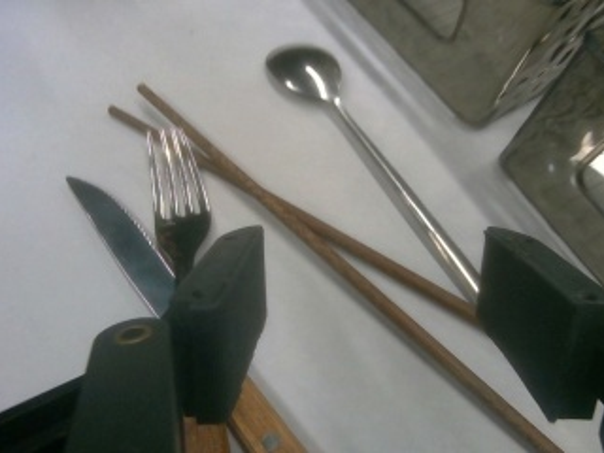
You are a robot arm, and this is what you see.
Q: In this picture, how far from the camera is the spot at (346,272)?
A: 18 centimetres.
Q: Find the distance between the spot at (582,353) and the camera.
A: 7 centimetres.
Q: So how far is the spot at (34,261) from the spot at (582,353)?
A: 20 centimetres.
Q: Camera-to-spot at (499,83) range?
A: 19 centimetres.
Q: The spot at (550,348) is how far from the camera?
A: 7 centimetres.
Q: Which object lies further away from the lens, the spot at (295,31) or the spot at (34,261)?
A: The spot at (295,31).
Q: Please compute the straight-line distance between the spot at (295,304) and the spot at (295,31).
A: 17 centimetres.
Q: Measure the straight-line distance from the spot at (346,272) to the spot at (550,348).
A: 11 centimetres.
